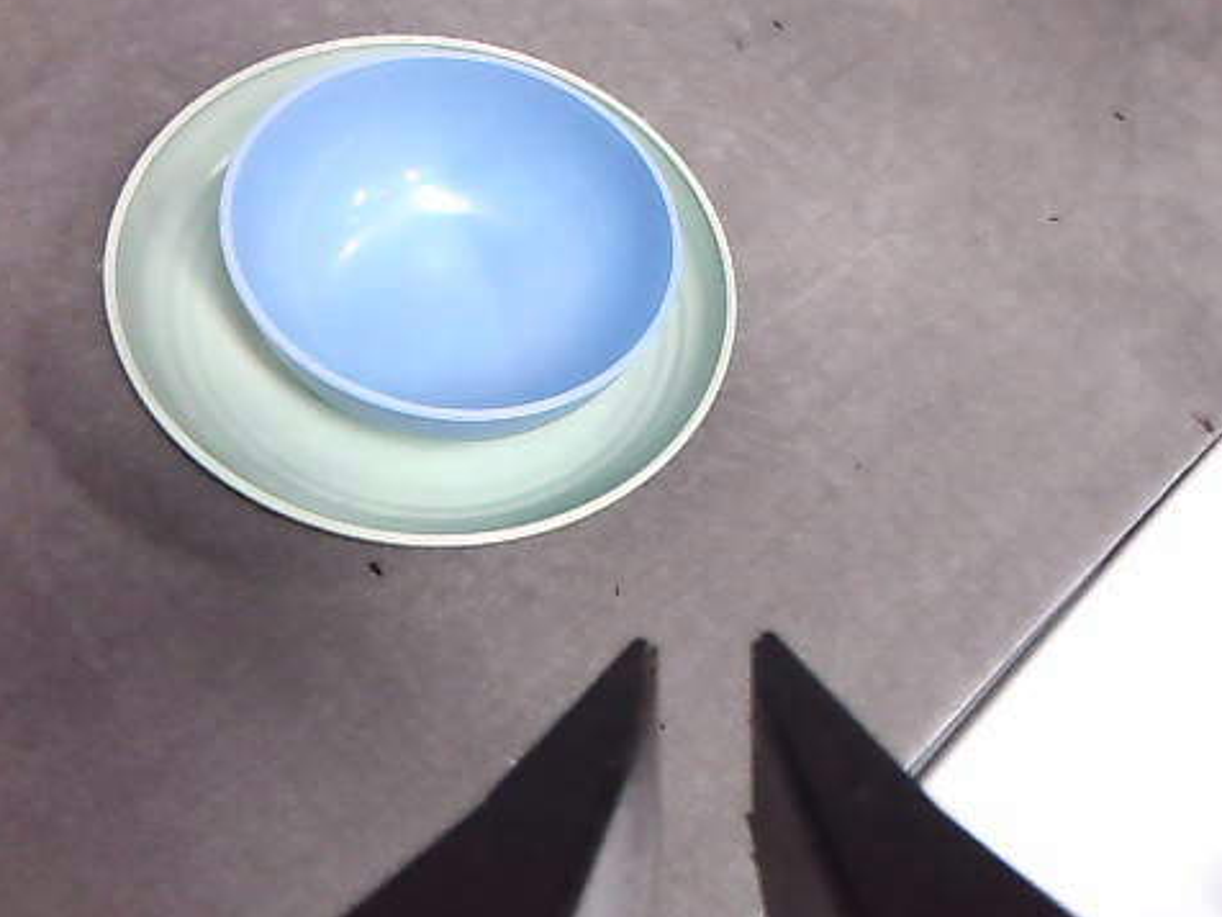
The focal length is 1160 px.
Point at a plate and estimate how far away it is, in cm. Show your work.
Position in the image: (663, 376)
Opposite edges: (103, 291), (732, 291)
Size in the image = 732 - 103 = 629 px
Actual size ≈ 20.1 cm
Depth = focal length · actual size / size in the image = 1160 · 20.1 / 629 = 37.1 cm
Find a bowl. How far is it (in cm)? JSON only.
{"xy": [450, 232], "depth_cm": 41.3}
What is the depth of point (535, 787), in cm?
9.0
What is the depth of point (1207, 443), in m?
0.461
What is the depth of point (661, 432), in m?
0.386
